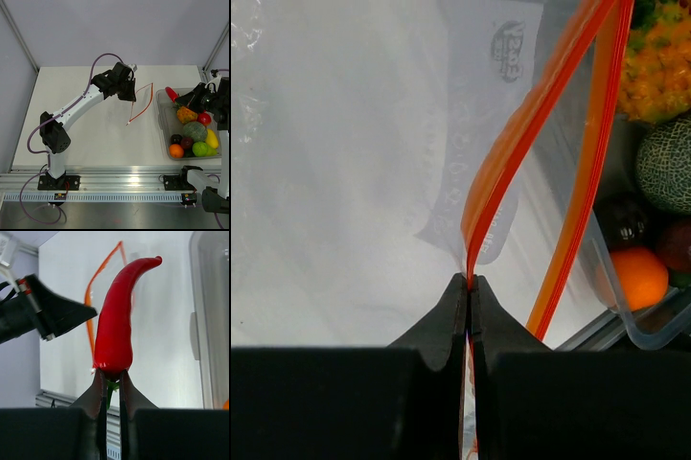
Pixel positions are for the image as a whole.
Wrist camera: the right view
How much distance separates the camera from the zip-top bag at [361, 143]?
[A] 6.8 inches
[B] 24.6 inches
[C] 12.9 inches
[C]
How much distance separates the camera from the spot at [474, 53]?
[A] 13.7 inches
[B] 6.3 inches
[A]
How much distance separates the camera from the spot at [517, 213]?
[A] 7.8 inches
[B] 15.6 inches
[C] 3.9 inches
[B]
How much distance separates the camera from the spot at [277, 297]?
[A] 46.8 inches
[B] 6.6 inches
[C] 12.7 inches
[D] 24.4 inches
[C]
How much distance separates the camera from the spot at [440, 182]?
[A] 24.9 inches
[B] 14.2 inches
[B]
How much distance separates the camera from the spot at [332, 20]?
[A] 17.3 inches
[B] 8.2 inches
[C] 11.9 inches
[C]
